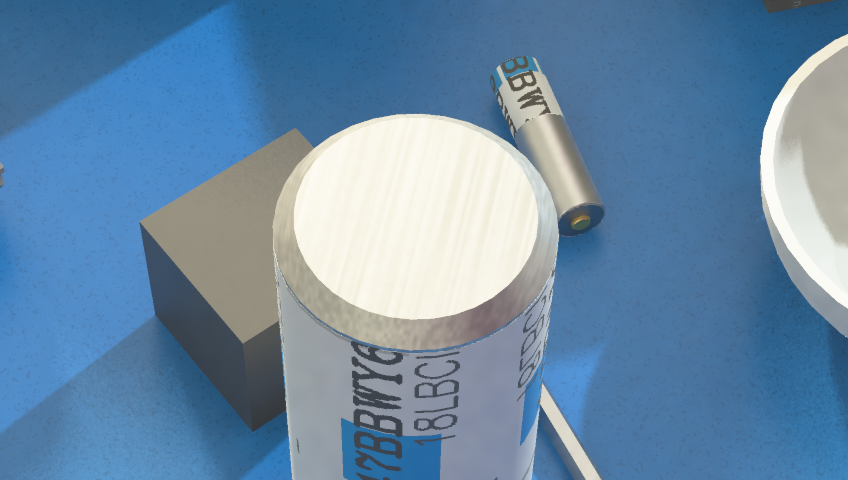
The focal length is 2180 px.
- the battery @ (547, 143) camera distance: 560 mm.
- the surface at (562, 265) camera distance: 556 mm.
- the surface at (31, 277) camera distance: 552 mm.
